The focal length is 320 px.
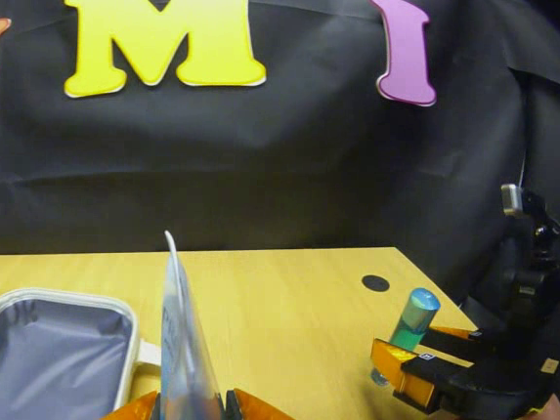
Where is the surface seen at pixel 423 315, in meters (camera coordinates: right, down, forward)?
(0.151, 0.108, 0.273)

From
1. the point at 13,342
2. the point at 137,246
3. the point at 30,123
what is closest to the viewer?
the point at 13,342

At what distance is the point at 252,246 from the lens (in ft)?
2.034

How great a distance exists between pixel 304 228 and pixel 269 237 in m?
0.076

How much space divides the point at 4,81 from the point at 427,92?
2.683ft

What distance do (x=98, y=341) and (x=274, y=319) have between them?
25.2cm

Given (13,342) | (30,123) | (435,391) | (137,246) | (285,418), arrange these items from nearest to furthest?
(285,418), (435,391), (13,342), (30,123), (137,246)

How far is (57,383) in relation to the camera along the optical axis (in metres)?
0.219

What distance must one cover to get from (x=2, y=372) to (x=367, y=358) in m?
0.476

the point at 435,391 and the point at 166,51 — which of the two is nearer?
the point at 435,391

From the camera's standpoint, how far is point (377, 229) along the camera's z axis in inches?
26.89

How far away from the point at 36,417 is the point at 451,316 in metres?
0.651

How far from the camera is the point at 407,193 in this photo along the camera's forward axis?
2.191ft

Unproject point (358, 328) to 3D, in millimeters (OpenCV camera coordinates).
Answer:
(129, 197, 435)

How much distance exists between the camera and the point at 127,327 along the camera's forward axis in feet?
1.000

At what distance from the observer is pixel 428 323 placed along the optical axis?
0.911 feet

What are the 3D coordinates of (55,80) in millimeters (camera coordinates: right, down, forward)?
(-360, -284, 395)

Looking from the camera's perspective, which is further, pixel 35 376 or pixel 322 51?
pixel 322 51

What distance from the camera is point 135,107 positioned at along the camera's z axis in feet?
1.502

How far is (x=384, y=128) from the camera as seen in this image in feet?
1.943

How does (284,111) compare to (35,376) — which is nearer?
(35,376)

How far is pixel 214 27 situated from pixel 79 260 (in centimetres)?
55.1

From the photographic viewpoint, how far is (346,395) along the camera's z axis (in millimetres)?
309
